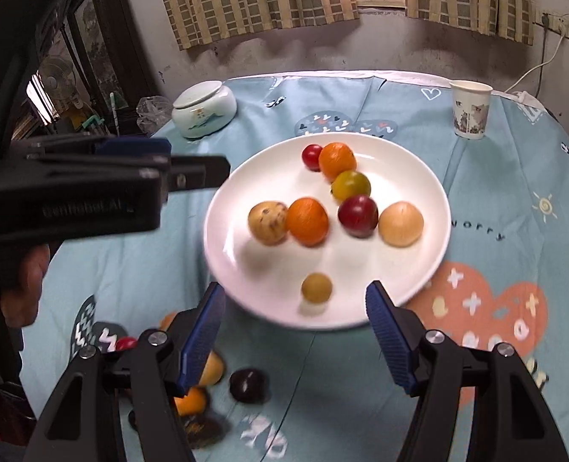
Prompt: How far back from the lens is the pale round fruit @ (400,223) (cm)? Answer in JSON.
Response: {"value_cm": 22}

Prompt: What's the range from the camera to pixel (501,121) (cm)? Answer in JSON.
Response: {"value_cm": 30}

Prompt: Which object, the small red tomato @ (312,156) or the lidded ceramic jar @ (204,110), has more distance to the camera? Answer in JSON.
Response: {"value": "lidded ceramic jar"}

Prompt: Which is the closer of the two, the dark red plum @ (358,216) or the paper cup @ (470,107)? Answer in JSON.
Response: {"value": "dark red plum"}

Prompt: Is the white plate @ (424,180) more remote from the camera than pixel (314,102)? Answer in JSON.
Response: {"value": false}

Prompt: need distance the white plate @ (424,180) to the dark red plum @ (358,216)
(Unit: cm) Answer in JSON.
Response: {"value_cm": 10}

Prompt: Find the distance between pixel (299,217) and the camera. (Unit: cm) Answer in JSON.
Response: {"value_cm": 24}

